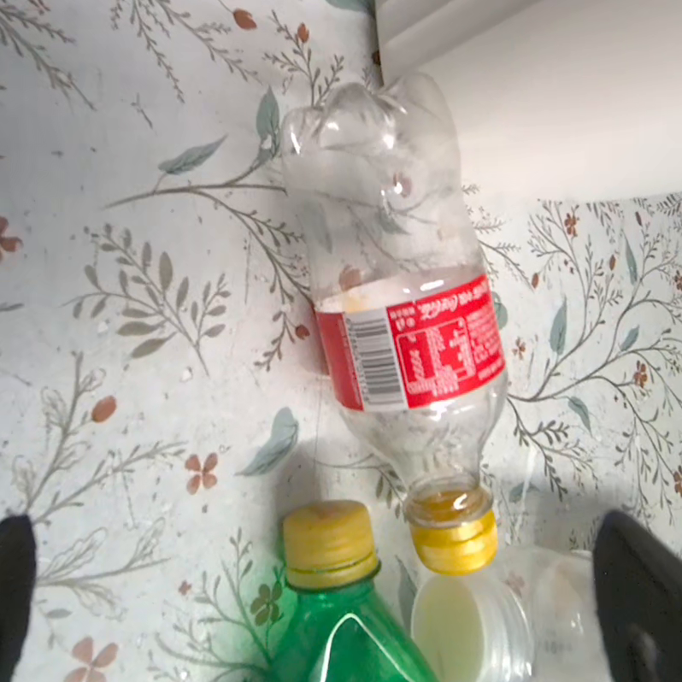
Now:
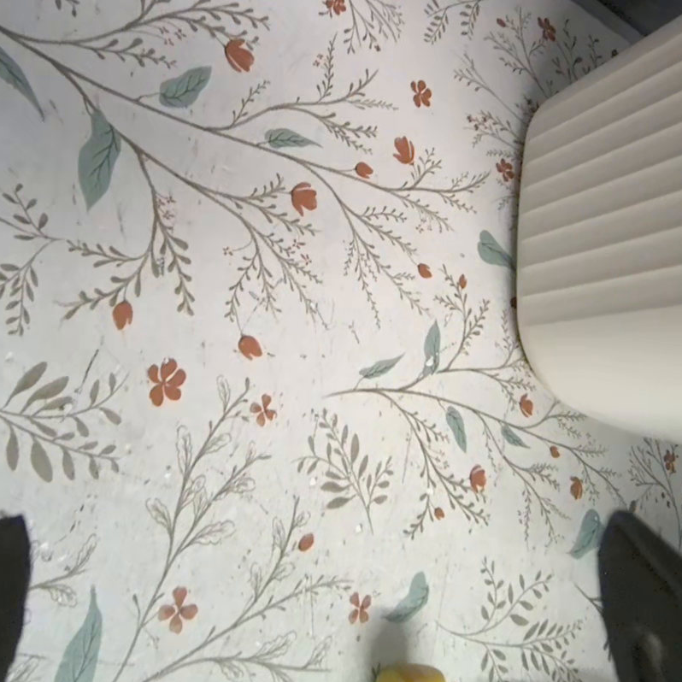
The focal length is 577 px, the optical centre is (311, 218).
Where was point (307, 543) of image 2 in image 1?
[105, 410]
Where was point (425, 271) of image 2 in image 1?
[245, 20]
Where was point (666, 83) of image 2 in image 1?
out of view
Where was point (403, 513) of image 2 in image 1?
[252, 341]
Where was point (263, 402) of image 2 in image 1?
out of view
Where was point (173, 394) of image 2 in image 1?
out of view
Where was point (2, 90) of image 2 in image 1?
out of view
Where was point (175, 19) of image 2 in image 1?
out of view
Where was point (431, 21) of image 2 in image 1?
out of view
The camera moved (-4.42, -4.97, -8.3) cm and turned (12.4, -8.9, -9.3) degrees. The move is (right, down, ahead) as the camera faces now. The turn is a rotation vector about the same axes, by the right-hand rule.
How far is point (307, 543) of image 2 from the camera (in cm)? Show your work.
Same point in image 1: (105, 410)
Lens distortion: small, but non-square pixels can throw off triangulation
Estimated depth ≈ 25.0 cm
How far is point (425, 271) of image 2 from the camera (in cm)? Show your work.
Same point in image 1: (245, 20)
Lens distortion: small, but non-square pixels can throw off triangulation
Estimated depth ≈ 31.6 cm
